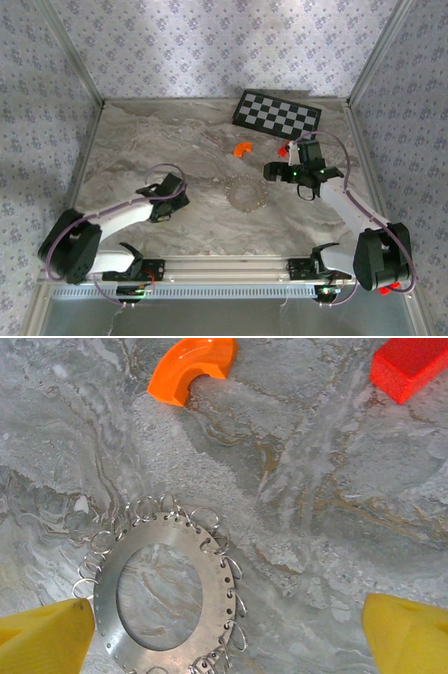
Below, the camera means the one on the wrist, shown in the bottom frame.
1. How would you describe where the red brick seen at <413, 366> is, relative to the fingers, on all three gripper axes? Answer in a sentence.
For the tool tip to get to the red brick seen at <413, 366>, move it 10.9cm right, 7.8cm up and 10.7cm forward.
